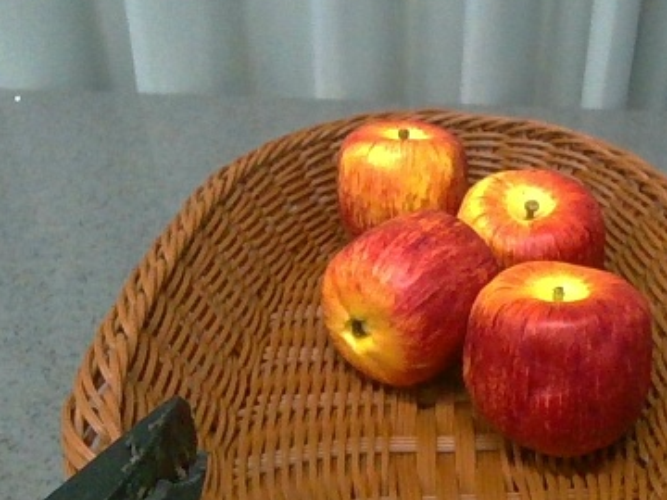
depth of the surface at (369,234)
roughly 307 mm
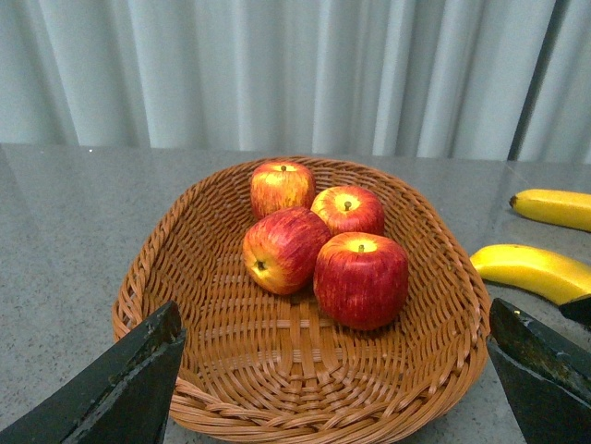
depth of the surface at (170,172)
roughly 584 mm
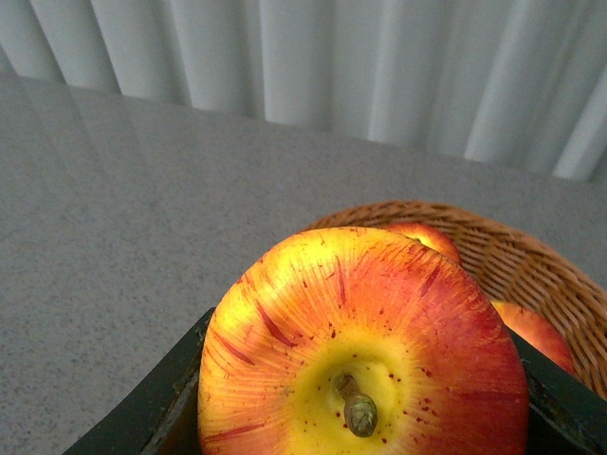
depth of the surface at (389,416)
roughly 64 mm
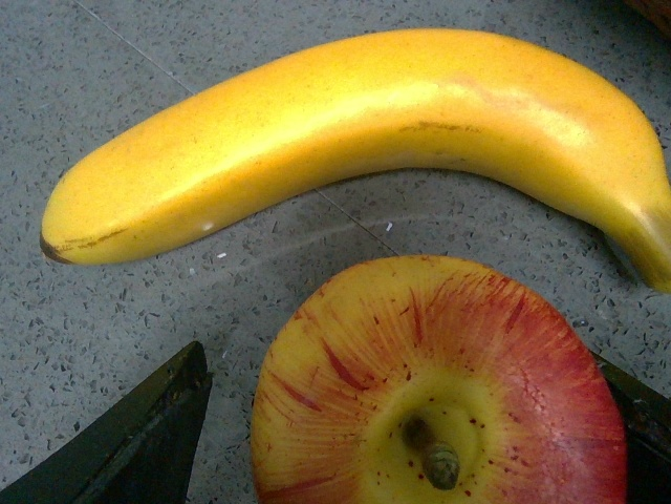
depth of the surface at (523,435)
roughly 64 mm
